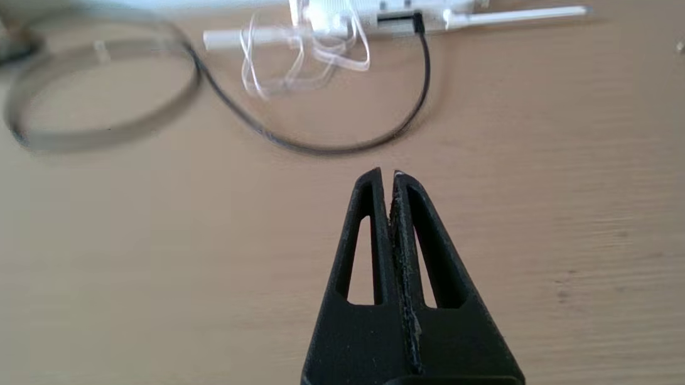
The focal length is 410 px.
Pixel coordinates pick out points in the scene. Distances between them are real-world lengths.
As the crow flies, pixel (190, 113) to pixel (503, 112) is 30.5 centimeters.
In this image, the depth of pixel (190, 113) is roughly 40.4 centimeters.
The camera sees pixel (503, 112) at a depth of 39.3 centimeters.
